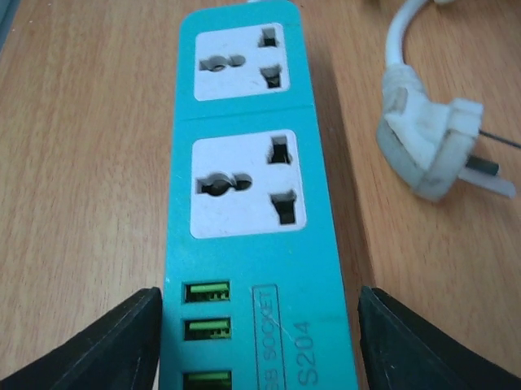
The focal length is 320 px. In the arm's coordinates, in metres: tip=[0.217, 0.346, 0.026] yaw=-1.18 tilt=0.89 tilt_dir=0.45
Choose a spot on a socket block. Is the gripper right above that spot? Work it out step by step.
Socket block: pixel (256, 313)
Where the gripper would land: (260, 305)
Error right in the picture ≈ 0.000 m
Error up in the picture ≈ -0.002 m
Picture right, in the arm's axes = (cos(yaw), sin(yaw)) = (cos(-1.18), sin(-1.18)) = (0.381, -0.925)
Picture up, in the arm's axes = (-sin(yaw), cos(yaw)) = (0.925, 0.381)
Move = error right × picture right + error up × picture up = 0.000 × (0.381, -0.925) + (-0.002) × (0.925, 0.381) = (-0.002, -0.001) m
New position = tip + move = (0.217, 0.346) + (-0.002, -0.001) = (0.215, 0.345) m
Distance to move = √((-0.002)² + (-0.001)²) = 0.002 m
Lined up (within 0.02 m)? 0.002 < 0.02, so yes
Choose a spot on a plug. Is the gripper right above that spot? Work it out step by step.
Plug: pixel (426, 137)
Where the gripper would land: (260, 305)
Error right in the picture ≈ 0.053 m
Error up in the picture ≈ 0.050 m
Picture right, in the arm's axes = (cos(yaw), sin(yaw)) = (cos(-1.18), sin(-1.18)) = (0.381, -0.925)
Picture up, in the arm's axes = (-sin(yaw), cos(yaw)) = (0.925, 0.381)
Move = error right × picture right + error up × picture up = 0.053 × (0.381, -0.925) + 0.050 × (0.925, 0.381) = (0.066, -0.030) m
New position = tip + move = (0.217, 0.346) + (0.066, -0.030) = (0.283, 0.316) m
Distance to move = √(0.066² + (-0.030)²) = 0.072 m
Lined up (within 0.02 m)? 0.072 ≥ 0.02, so no
